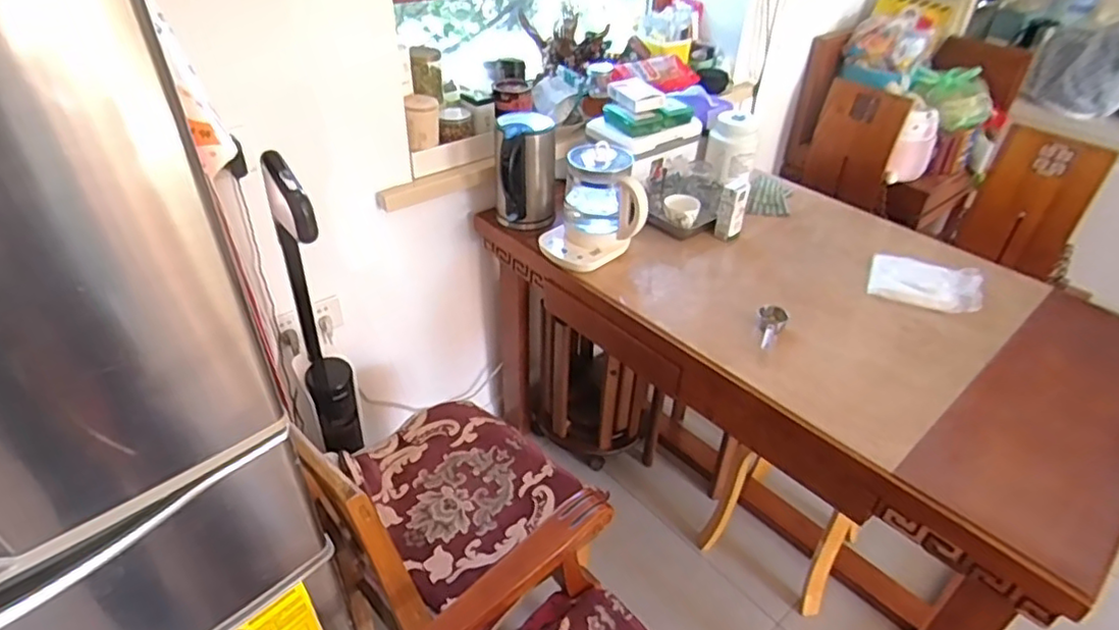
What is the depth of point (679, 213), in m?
1.550
